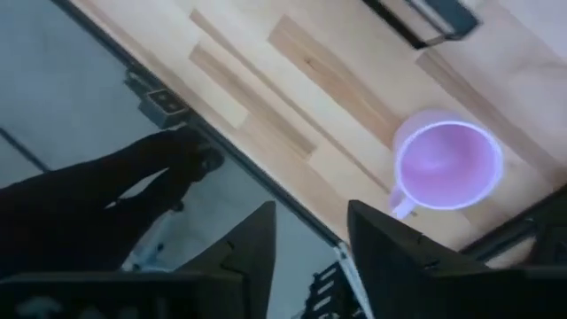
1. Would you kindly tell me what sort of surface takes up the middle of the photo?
It is a light wooden tabletop made of strips in differing shades.
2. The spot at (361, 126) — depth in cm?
35.4 centimeters.
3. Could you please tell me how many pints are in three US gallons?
There are 24 US pints in three US gallons.
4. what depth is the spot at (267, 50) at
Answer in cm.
35.7 centimeters.
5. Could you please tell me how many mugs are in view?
Just one mug.
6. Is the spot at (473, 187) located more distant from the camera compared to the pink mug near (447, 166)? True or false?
False.
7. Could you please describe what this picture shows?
A pink mug sits on a light wooden tabletop, seen from above past the dark jaws of a gripper, with other black equipment around the edges.
